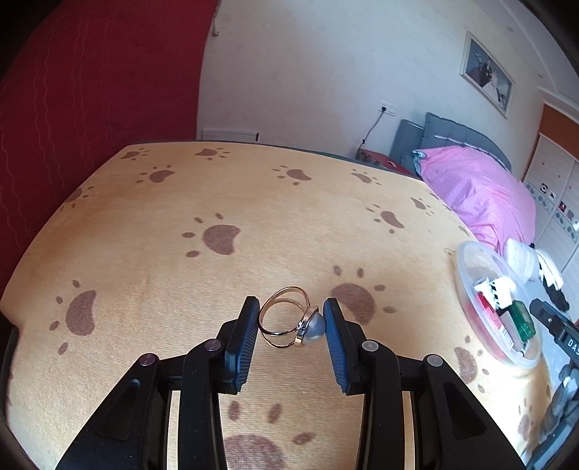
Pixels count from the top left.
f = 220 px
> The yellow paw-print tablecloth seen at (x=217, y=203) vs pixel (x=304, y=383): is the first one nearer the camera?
no
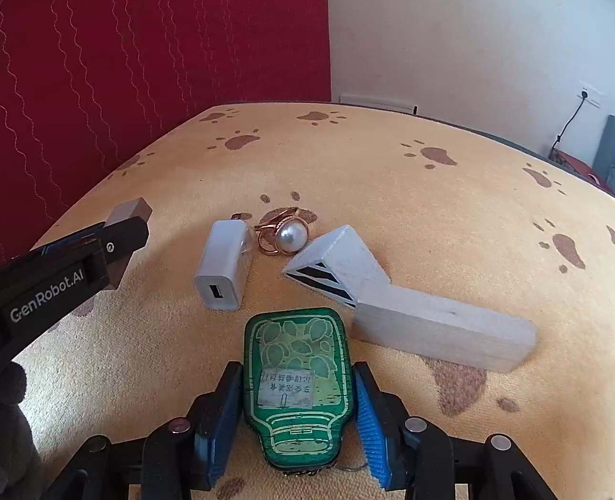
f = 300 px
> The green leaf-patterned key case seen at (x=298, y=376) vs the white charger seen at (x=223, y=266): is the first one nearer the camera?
yes
